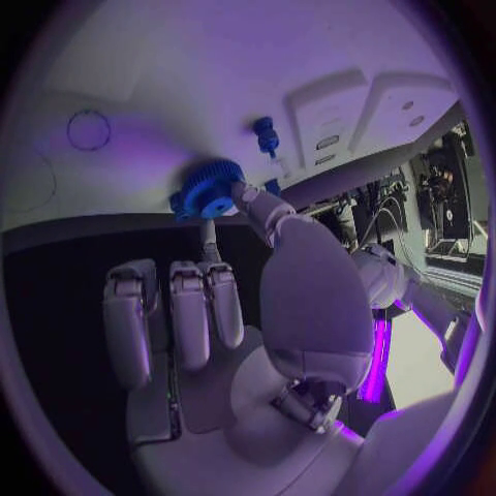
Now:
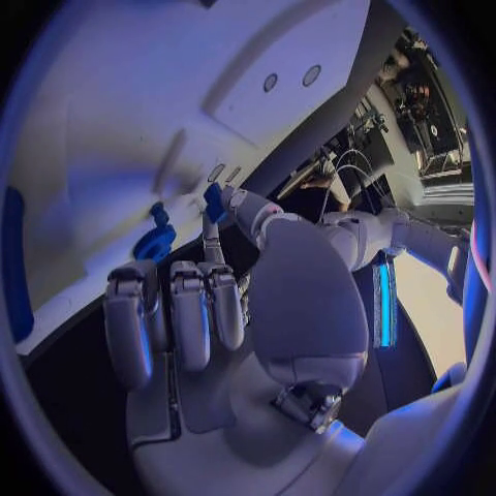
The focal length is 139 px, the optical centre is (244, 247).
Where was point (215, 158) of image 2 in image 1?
[340, 127]
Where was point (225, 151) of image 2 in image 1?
[346, 128]
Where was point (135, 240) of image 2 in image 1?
[205, 151]
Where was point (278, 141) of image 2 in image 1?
[357, 156]
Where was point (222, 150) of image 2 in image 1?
[347, 125]
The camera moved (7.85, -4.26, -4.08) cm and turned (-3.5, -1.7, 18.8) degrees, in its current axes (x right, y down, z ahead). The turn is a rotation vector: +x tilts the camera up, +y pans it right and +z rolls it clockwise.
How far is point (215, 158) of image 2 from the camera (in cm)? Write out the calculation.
Match in image 1: (340, 127)
Lens distortion: too large to triangulate
Depth: about 11.7 cm
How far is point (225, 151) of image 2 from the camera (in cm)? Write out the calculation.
Match in image 1: (346, 128)
Lens distortion: too large to triangulate
Depth: about 11.9 cm
